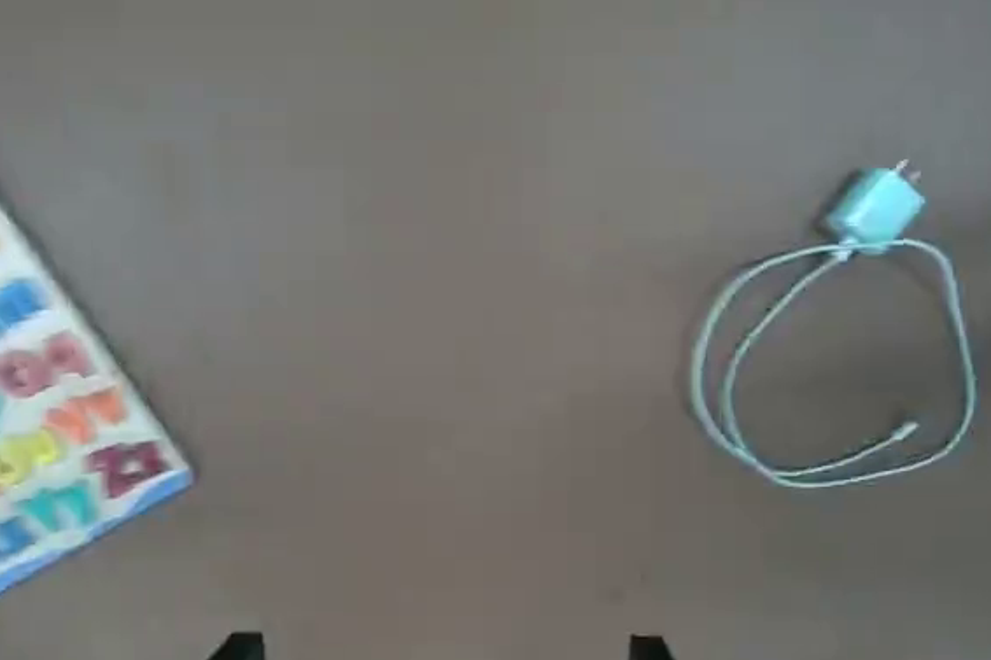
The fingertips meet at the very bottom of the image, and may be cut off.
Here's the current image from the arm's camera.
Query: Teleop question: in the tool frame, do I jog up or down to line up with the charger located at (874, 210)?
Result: Move the gripper up.
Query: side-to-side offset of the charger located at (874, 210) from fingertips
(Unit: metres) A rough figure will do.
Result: About 0.26 metres to the right.
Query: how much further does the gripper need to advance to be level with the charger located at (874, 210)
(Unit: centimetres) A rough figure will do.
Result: Approx. 32 centimetres.
